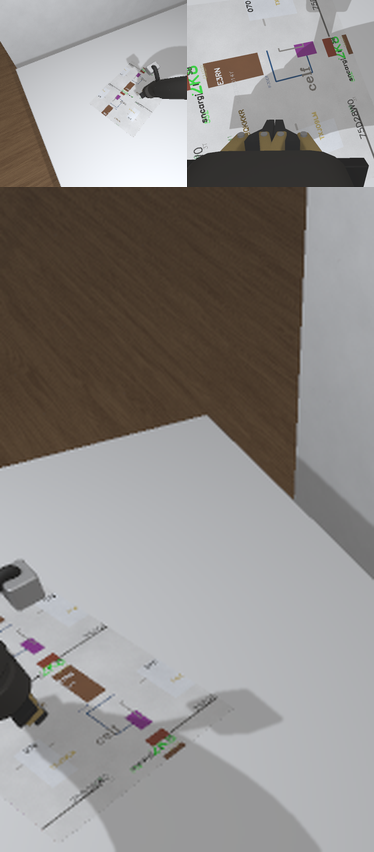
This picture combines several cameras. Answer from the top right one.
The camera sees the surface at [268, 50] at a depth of 15.1 centimetres.
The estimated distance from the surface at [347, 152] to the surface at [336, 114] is 3.7 centimetres.
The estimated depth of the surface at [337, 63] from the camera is 15.8 centimetres.
